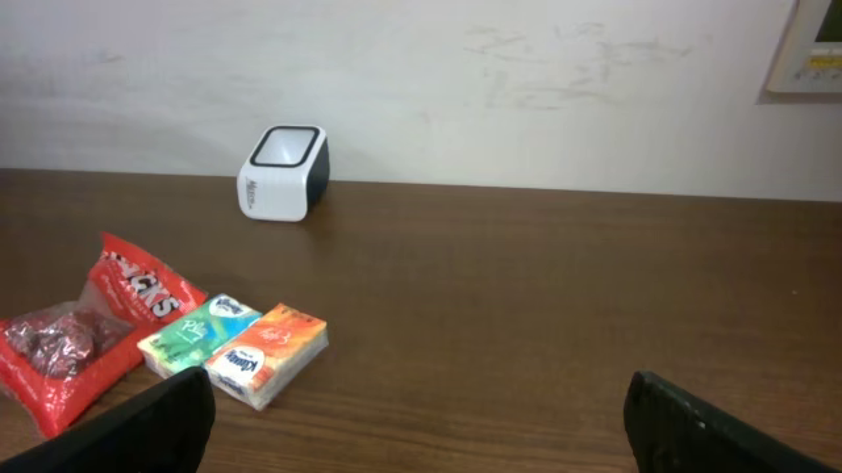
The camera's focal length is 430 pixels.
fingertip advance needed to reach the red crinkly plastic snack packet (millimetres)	158
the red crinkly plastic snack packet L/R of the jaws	left
